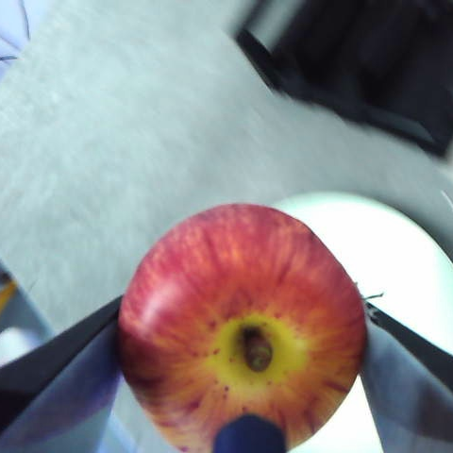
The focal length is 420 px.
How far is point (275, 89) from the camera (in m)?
0.40
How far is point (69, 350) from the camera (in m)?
0.09
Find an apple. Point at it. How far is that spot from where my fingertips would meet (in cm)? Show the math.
Where the fingertips would meet: pixel (243, 307), depth ≈ 13.4 cm
Apple: pixel (241, 315), depth ≈ 9.9 cm
Forward = object depth - fingertip depth = 9.9 - 13.4 = -3.5 cm
Right of the fingertips ≈ 0.0 cm
Down from the fingertips ≈ -0.5 cm
Total distance = sqrt(forward^2 + right^2 + down^2) = sqrt((-3.5)^2 + 0.0^2 + (-0.5)^2) = 3.5 cm
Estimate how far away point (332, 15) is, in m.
0.37
